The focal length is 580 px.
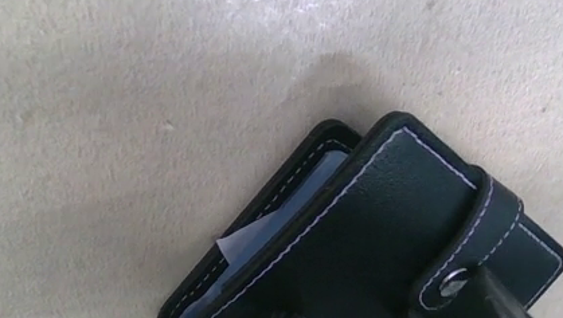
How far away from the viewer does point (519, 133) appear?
162mm

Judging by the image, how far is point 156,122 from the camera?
0.390 ft

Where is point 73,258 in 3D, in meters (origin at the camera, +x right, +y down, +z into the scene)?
(-0.046, 0.022, 0.129)

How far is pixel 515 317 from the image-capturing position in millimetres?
137

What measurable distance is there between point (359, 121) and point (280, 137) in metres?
0.020

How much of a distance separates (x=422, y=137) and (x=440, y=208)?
0.022 m

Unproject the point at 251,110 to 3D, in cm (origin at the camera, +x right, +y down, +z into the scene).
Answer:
(-0.6, -1.0, 12.6)

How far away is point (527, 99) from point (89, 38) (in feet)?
0.368

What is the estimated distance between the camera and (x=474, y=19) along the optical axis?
134mm

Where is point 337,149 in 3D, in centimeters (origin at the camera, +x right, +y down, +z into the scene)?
(1.4, -0.2, 13.8)

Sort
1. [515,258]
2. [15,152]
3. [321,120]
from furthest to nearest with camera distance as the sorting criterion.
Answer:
[515,258] > [321,120] > [15,152]

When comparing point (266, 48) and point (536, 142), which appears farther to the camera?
point (536, 142)

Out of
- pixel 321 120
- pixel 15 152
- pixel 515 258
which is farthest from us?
pixel 515 258

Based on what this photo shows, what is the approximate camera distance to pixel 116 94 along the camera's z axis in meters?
0.113

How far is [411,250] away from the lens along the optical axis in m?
0.142

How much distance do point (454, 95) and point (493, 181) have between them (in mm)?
24

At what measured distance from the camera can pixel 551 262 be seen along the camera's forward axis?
6.67 inches

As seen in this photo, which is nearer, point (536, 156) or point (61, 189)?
point (61, 189)

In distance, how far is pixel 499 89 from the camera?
14.9 cm

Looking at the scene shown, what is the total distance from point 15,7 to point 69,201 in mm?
40

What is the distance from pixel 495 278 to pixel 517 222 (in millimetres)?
16

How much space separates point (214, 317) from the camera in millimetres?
133

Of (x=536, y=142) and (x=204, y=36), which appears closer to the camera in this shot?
(x=204, y=36)
